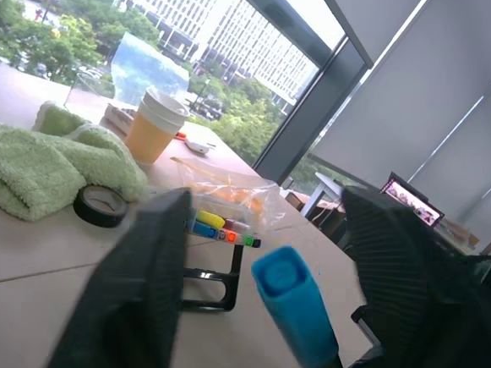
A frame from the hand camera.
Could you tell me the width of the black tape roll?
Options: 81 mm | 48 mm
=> 48 mm
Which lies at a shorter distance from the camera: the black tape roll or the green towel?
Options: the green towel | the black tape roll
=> the green towel
